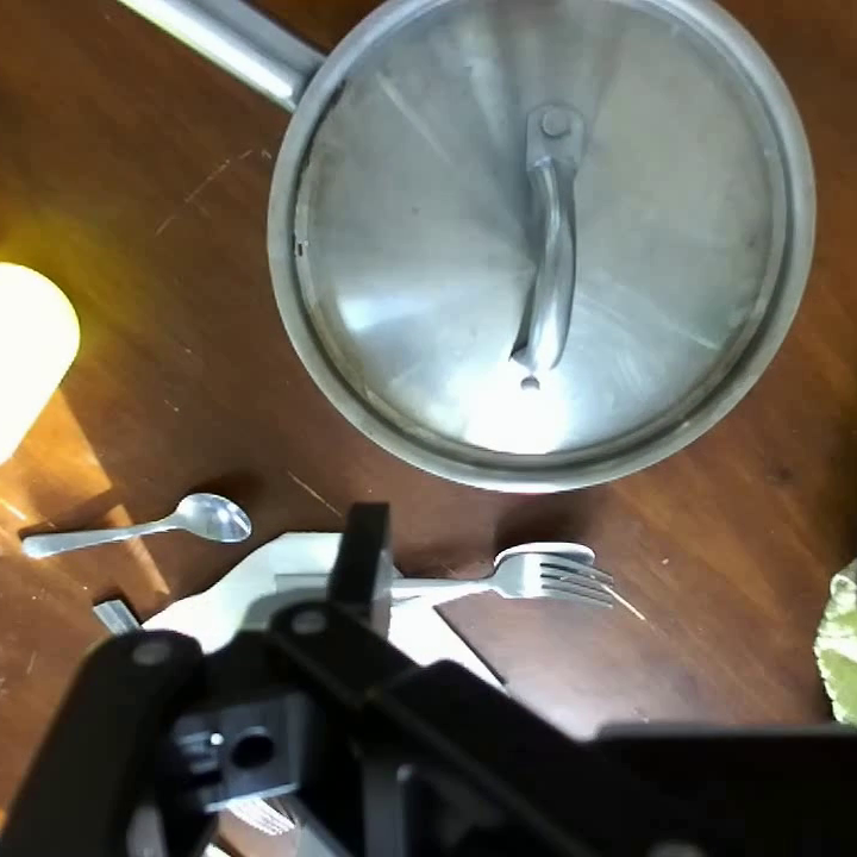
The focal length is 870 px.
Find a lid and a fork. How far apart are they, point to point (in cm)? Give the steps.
Lid: at (437, 214), depth: about 30.0 cm
Fork: at (537, 577), depth: about 46.8 cm
Offset in the image plane: about 16.0 cm
Depth offset = 46.8 - 30.0 = 16.8 cm
Distance = sqrt(offset in the image plane^2 + depth offset^2) = sqrt(16.0^2 + 16.8^2) = 23.2 cm
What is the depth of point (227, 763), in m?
0.112
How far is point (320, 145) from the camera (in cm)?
29.1
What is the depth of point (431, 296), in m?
0.317
